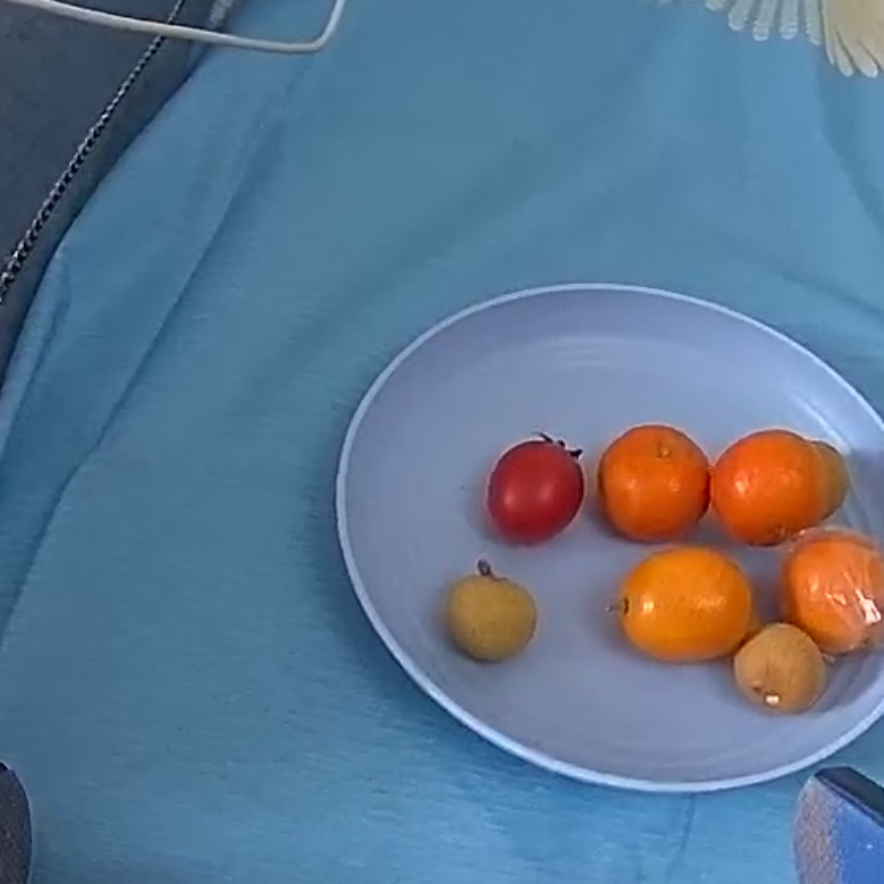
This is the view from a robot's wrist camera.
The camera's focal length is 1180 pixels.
Question: To set a block down between the small round yellow-brown fruit at (783, 674) and the red fruit at (536, 487) in the image, which side of the small round yellow-brown fruit at (783, 674) should it go on, left or right?
Answer: Left.

Question: If you cropped inward from the right edge of this photo, which would be cut off first, the golden-brown round fruit at (686, 602) or the red fruit at (536, 487)?
Answer: The golden-brown round fruit.

Question: If an object sitting exactly at the photo's centre swapped places with the small round yellow-brown fruit at (783, 674), which way would the small round yellow-brown fruit at (783, 674) move, right or left?
Answer: Left.

Question: If the golden-brown round fruit at (686, 602) were pushed sideways toward the image's nearest edge, would it go left or right?
Answer: Right.

Question: Were the photo printed and hung upside down on a wall, which of the red fruit at (536, 487) or the small round yellow-brown fruit at (783, 674) would be seen nearer the floor?
Answer: The red fruit.

